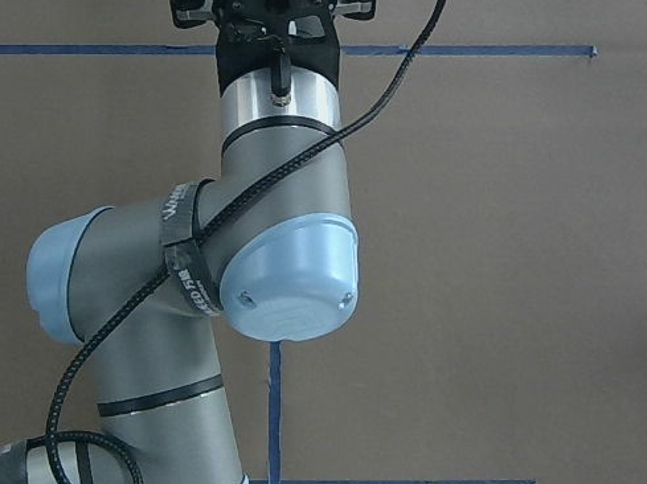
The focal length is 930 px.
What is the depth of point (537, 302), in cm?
81.4
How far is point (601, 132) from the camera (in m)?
0.867
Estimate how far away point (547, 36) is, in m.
0.903
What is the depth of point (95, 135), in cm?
86.4
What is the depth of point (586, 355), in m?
0.796
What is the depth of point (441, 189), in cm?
85.0
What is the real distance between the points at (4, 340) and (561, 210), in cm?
50.7
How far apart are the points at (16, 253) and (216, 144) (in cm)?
20.4
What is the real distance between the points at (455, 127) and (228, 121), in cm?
36.2
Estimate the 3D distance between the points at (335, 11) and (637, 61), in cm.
40.2
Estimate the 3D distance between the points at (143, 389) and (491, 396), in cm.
37.2
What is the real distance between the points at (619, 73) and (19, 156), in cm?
57.5
